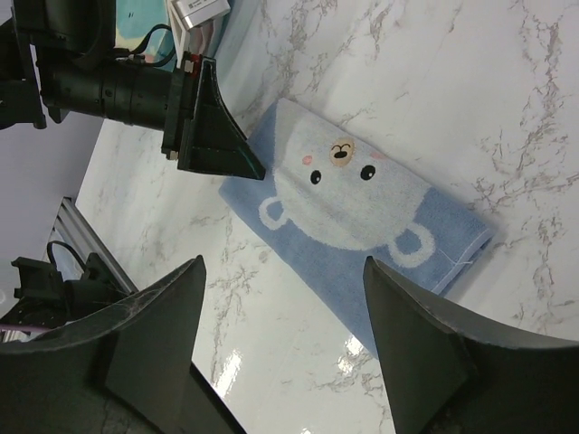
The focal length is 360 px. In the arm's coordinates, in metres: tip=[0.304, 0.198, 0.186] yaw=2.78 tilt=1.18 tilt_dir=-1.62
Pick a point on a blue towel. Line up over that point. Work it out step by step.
Blue towel: at (335, 203)
Spot straight below the gripper: (414, 279)
Offset right in the picture ≈ -0.061 m
Offset up in the picture ≈ 0.069 m
Picture right, in the arm's axes = (cos(yaw), sin(yaw)) = (cos(2.78), sin(2.78)) = (-0.935, 0.354)
Picture up, in the arm's axes = (-sin(yaw), cos(yaw)) = (-0.354, -0.935)
Move = offset right · picture right + offset up · picture up = -0.061 · (-0.935, 0.354) + 0.069 · (-0.354, -0.935) = (0.033, -0.086) m
Target = tip + move = (0.304, 0.198) + (0.033, -0.086) = (0.337, 0.112) m
Length of the move = √(0.033² + (-0.086)²) = 0.092 m
Lined up before the move (within 0.02 m)? 0.092 ≥ 0.02, so no
